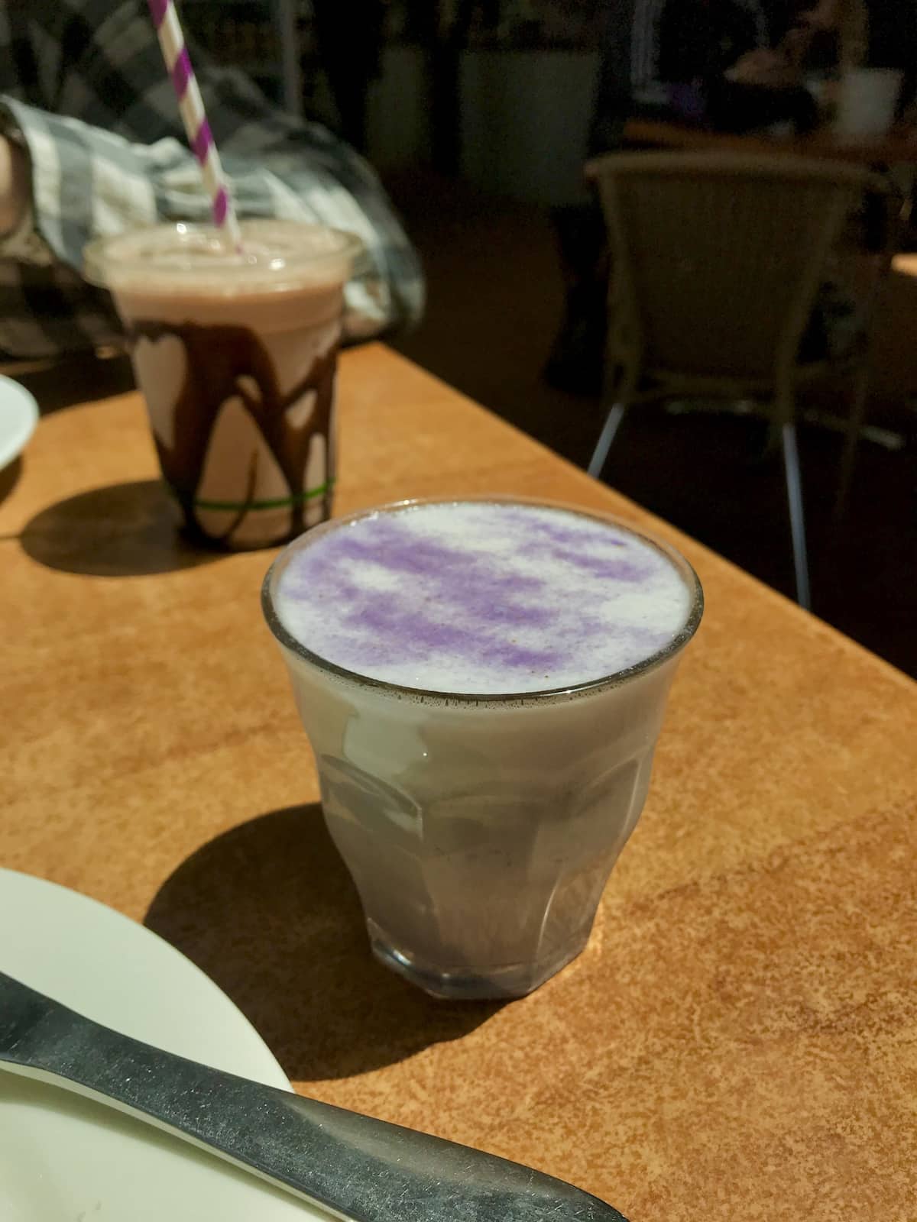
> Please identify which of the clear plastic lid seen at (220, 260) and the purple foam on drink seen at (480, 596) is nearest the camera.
The purple foam on drink is closer.
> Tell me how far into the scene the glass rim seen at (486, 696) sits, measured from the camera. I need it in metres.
0.275 m, roughly.
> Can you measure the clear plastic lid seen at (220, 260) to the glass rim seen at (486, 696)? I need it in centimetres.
Best guess: 23.0 cm.
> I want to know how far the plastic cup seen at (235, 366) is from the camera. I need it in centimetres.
It's about 45.1 cm away.
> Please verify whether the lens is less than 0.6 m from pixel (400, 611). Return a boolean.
True
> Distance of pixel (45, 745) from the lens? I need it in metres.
Depth: 0.386 m.
